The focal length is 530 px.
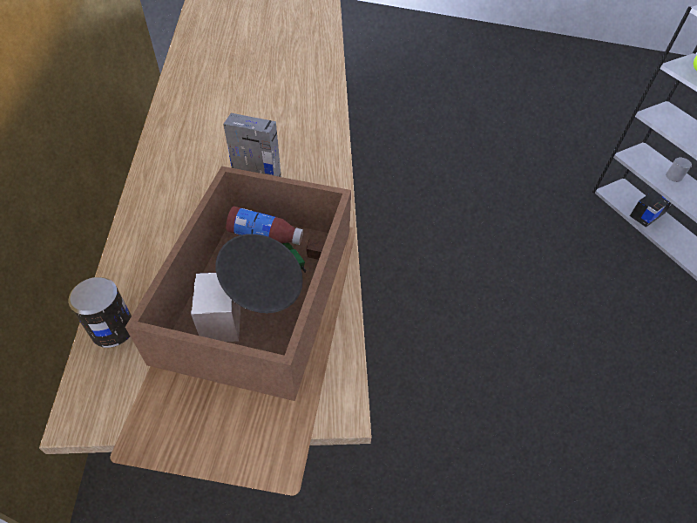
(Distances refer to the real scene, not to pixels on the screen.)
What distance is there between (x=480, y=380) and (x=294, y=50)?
3.628 feet

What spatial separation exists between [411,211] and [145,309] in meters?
1.321

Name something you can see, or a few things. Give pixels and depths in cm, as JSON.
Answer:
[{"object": "box", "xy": [253, 144], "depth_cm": 105.8}, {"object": "bowl", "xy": [259, 273], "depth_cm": 92.2}, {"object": "block", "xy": [314, 248], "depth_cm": 102.2}]

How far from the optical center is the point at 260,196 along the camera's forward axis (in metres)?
1.058

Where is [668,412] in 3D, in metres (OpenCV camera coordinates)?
(0.910, 0.430, 1.513)

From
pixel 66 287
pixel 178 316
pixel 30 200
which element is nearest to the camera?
pixel 178 316

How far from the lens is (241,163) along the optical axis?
1.107 m

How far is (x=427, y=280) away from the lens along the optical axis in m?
1.791

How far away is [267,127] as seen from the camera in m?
1.034

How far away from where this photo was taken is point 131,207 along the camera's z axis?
3.696ft

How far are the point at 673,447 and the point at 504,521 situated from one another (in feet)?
1.756

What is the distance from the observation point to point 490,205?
79.80 inches

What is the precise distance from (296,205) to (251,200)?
3.80 inches

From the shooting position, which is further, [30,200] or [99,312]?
[30,200]

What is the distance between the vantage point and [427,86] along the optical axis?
8.278 feet

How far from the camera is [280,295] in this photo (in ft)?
2.987

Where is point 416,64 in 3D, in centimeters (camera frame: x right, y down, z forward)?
(33.6, -98.1, 264.7)
